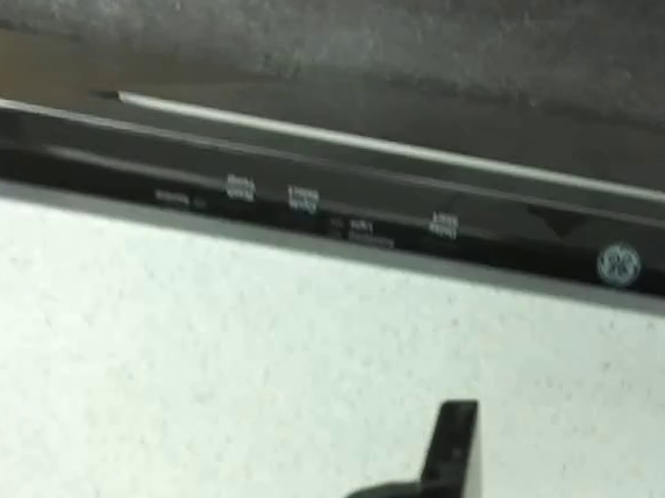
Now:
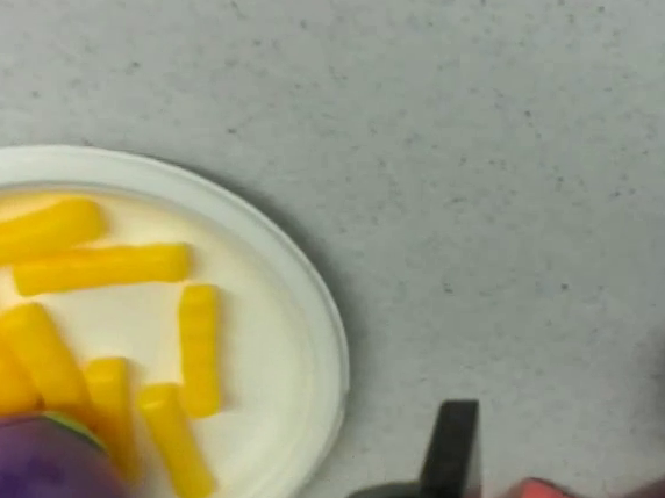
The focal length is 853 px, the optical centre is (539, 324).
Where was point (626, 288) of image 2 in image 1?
out of view
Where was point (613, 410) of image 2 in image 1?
out of view
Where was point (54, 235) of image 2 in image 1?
out of view
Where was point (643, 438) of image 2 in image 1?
out of view
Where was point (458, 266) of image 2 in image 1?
out of view
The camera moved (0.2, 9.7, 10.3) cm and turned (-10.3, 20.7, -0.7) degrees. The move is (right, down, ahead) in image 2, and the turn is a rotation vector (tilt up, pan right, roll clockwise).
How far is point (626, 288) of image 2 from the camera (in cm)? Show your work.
Same point in image 1: out of view, so can't triangulate
Estimated depth ≈ 36.4 cm
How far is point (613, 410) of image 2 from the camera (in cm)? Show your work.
Same point in image 1: out of view, so can't triangulate
Estimated depth ≈ 39.7 cm
